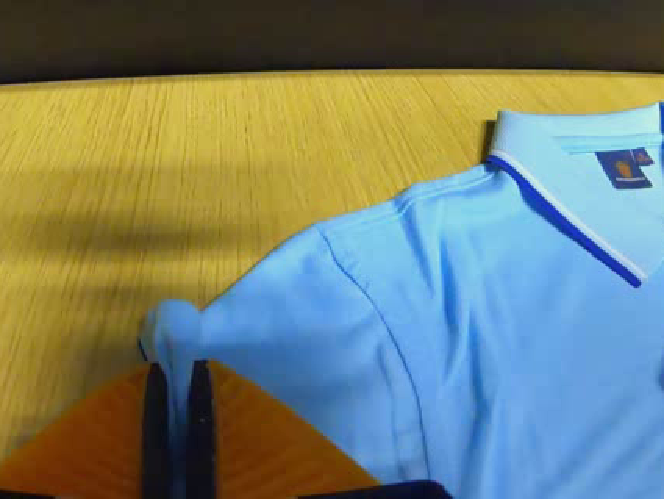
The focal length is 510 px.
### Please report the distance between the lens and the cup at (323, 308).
I can't see the cup here.

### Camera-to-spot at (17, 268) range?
17.0 centimeters

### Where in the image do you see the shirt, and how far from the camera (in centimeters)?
(530, 355), 19.1 centimeters

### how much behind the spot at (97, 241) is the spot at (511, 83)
9.8 centimeters

